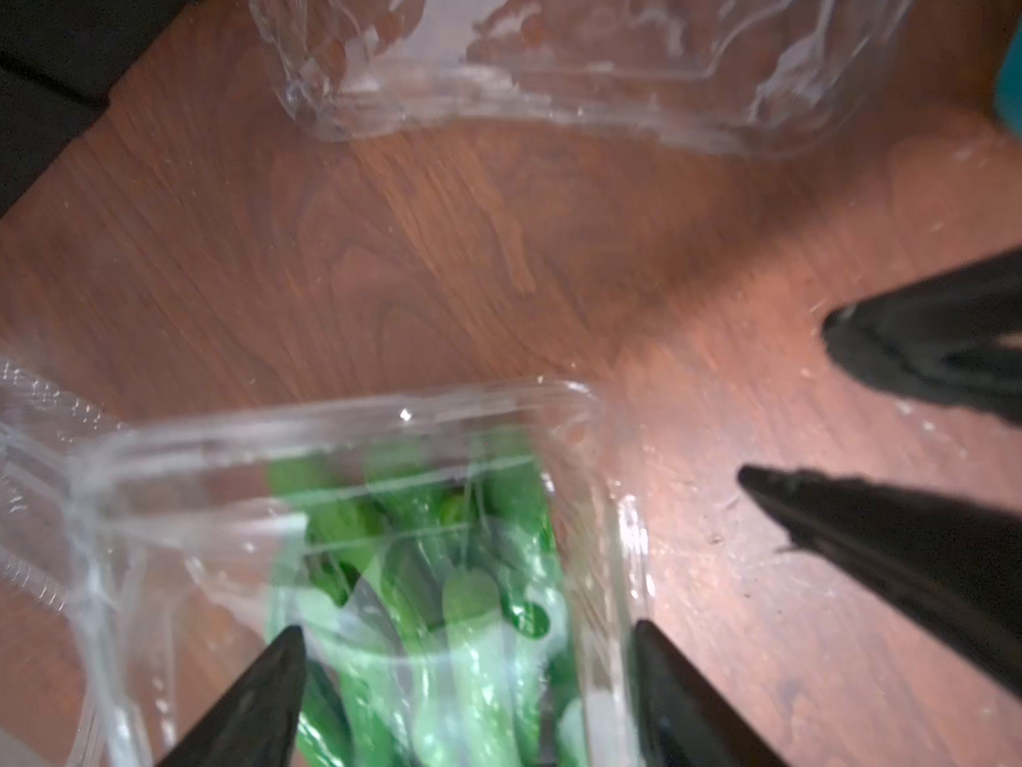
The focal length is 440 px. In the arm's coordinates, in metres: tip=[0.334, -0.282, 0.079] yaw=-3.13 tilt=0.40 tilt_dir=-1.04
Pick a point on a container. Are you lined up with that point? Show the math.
Container: pixel (712, 69)
Where the gripper would land: (511, 510)
Gap right in the picture ≈ 0.058 m
Gap up in the picture ≈ 0.129 m
Picture right, in the arm's axes = (cos(yaw), sin(yaw)) = (cos(-3.13), sin(-3.13)) = (-1.000, -0.012)
Picture up, in the arm's axes = (-sin(yaw), cos(yaw)) = (0.012, -1.000)
Move = gap right × picture right + gap up × picture up = 0.058 × (-1.000, -0.012) + 0.129 × (0.012, -1.000) = (-0.056, -0.130) m
Goal = tip + move = (0.334, -0.282) + (-0.056, -0.130) = (0.278, -0.412) m
Length of the move = √((-0.056)² + (-0.130)²) = 0.142 m
Lined up (within 0.02 m)? 0.142 ≥ 0.02, so no
